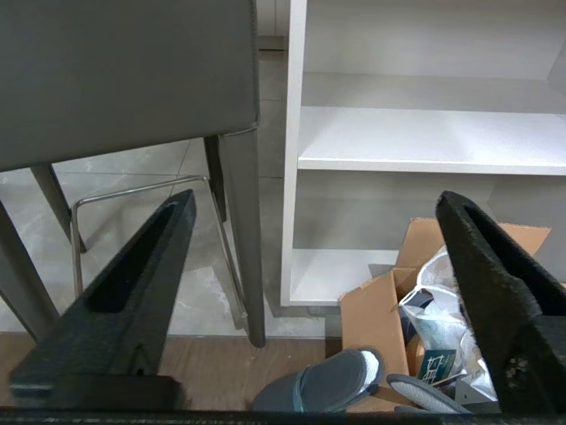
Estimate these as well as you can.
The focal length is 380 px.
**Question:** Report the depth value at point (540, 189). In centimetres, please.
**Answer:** Looks like 80.7 cm.

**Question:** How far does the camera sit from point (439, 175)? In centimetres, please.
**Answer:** 97.7 cm.

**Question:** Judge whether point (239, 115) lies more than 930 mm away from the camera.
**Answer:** no

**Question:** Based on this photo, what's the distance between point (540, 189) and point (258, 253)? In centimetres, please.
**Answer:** About 63.8 cm.

